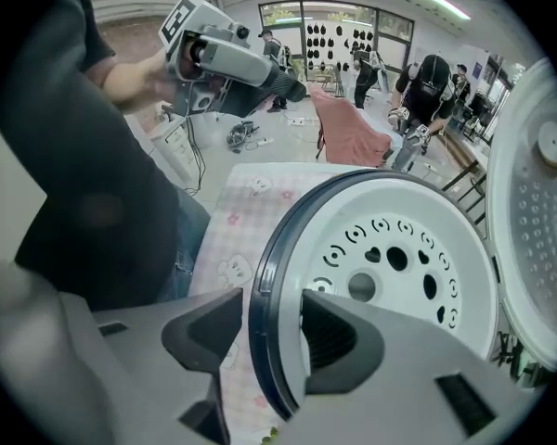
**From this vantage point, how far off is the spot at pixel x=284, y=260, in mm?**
Somewhere near 112 mm.

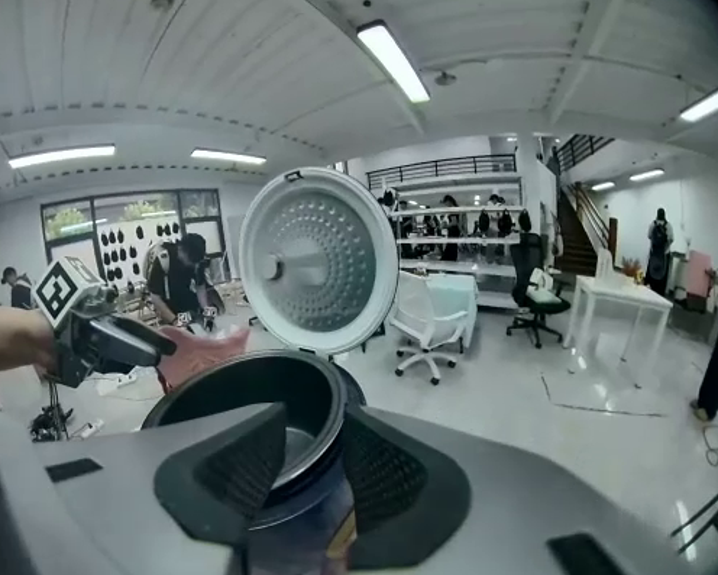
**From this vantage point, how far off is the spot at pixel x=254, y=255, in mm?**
Somewhere near 339 mm.

